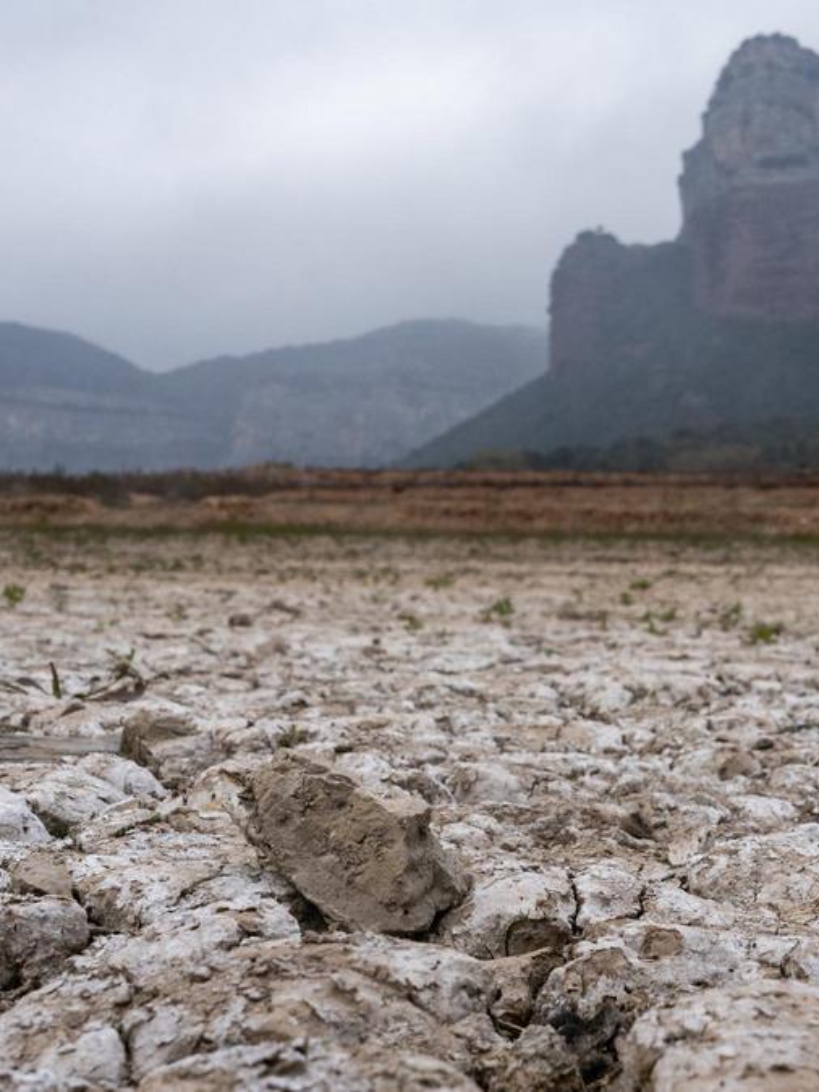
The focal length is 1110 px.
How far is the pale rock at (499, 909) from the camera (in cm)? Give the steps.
Opposite edges: (438, 931), (576, 910)
Real size: about 29.9 cm
Apparent size = sqrt((576 - 438)^2 + (931 - 910)^2) = 140 px
Distance from the camera = focal length * real size / apparent size = 1110 * 29.9 / 140 = 237.1 cm
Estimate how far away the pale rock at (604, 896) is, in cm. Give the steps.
Opposite edges: (573, 888), (644, 888)
Real size: about 16.4 cm
Apparent size = 644 - 573 = 71 px
Distance from the camera = focal length * real size / apparent size = 1110 * 16.4 / 71 = 256.4 cm
